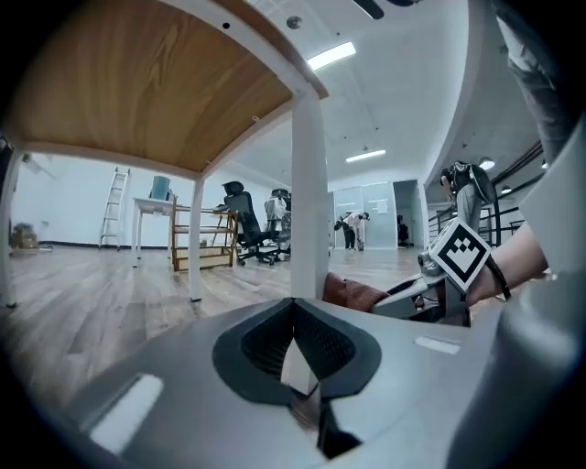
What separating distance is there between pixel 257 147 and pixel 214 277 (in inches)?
194.08

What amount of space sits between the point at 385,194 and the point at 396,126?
224.6 centimetres

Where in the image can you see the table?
(137,82)

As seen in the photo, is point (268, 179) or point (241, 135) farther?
point (268, 179)

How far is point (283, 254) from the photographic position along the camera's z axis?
8.390 ft

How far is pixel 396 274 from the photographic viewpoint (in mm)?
1123

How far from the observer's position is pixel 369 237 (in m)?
4.43

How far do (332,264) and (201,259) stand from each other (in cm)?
164.4

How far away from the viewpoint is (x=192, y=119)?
31.2cm

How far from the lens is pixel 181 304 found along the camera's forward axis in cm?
56.0

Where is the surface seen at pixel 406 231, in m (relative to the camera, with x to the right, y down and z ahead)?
(4.326, -0.040, 4.300)

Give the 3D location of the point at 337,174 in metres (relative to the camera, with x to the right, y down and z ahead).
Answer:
(1.883, -2.385, 5.281)

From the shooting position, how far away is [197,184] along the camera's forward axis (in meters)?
0.66

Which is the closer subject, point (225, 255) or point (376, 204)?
point (225, 255)

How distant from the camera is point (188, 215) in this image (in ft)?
10.41

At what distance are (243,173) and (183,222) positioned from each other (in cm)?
269.1

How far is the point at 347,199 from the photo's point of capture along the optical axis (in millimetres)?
4977

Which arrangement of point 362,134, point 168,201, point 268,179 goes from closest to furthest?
point 168,201 < point 362,134 < point 268,179
